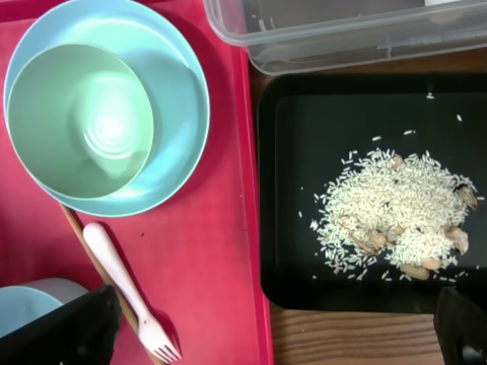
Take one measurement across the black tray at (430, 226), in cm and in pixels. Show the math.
True size ≈ 19.6 cm
Endpoints: (430, 74), (430, 312)
Size in pixels = 312 - 74 = 238 px
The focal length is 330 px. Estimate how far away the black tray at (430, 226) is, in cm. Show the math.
Distance = focal length * true size / size in pixels = 330 * 19.6 / 238 = 27.2 cm
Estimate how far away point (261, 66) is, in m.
0.276
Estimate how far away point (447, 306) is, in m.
0.088
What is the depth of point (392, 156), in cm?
28.2
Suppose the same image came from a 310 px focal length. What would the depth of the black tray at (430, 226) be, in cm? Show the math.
Distance = focal length * true size / size in pixels = 310 * 19.6 / 238 = 25.5 cm
